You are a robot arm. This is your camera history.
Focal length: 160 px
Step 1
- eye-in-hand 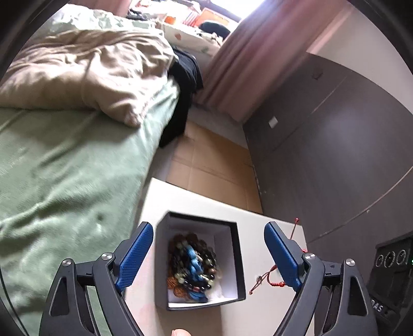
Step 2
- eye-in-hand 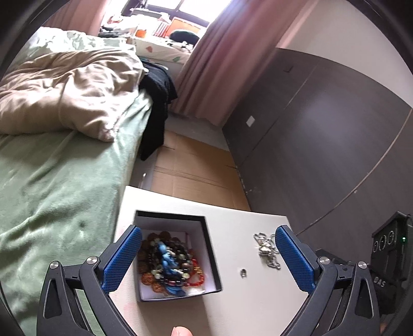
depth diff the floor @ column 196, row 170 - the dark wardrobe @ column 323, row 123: 17 in
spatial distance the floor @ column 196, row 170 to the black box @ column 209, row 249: 36 in
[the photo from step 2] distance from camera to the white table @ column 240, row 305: 8 in
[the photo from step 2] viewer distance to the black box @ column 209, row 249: 8 in
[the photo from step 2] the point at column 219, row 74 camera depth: 49 in
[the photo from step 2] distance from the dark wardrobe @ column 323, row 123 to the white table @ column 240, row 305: 36 in
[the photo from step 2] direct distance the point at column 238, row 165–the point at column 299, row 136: 24 in
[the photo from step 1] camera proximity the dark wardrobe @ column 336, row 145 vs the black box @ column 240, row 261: The black box
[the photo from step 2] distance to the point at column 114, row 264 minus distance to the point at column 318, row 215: -22 in
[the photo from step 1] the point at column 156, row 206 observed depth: 9 in
